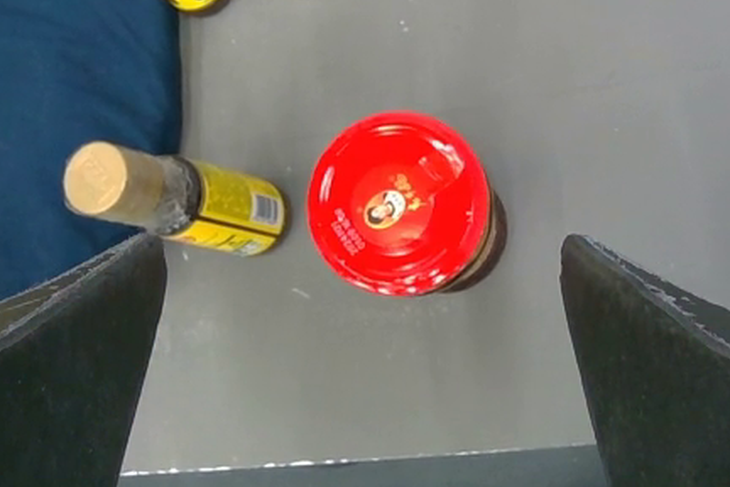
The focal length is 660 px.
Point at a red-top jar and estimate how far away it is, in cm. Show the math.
Location: (406, 217)
Endpoints: (310, 217), (492, 191)
Apparent size = sqrt((492 - 310)^2 + (217 - 191)^2) = 184 px
Real size: about 6.6 cm
Depth = focal length * real size / apparent size = 660 * 6.6 / 184 = 23.7 cm
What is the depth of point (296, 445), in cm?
36.3
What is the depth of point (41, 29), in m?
0.42
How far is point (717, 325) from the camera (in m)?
0.09
